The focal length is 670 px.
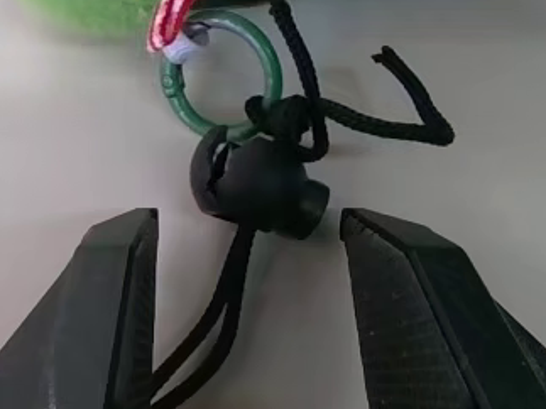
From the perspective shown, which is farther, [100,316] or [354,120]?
[354,120]

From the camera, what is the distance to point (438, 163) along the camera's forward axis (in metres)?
0.12

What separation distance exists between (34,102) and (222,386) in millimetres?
60

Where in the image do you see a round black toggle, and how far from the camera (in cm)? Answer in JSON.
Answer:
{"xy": [252, 183], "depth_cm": 10.4}

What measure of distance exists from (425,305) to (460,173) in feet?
0.15

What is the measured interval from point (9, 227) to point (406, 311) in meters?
0.06

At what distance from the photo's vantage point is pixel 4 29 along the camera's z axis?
0.12 metres

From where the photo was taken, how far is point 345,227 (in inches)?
4.45

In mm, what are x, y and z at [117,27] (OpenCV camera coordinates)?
(-27, -31, 113)

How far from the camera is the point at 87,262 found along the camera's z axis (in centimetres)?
8.4

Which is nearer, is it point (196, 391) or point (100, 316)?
point (100, 316)

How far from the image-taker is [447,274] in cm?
8.0

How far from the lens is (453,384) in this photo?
0.07 meters

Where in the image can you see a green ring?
(222, 78)

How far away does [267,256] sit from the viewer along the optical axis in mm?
110

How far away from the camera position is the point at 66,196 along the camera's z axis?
0.11 metres

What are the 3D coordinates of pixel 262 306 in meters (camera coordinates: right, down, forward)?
(-0.002, 0.016, 0.106)

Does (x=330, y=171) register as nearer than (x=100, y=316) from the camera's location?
No
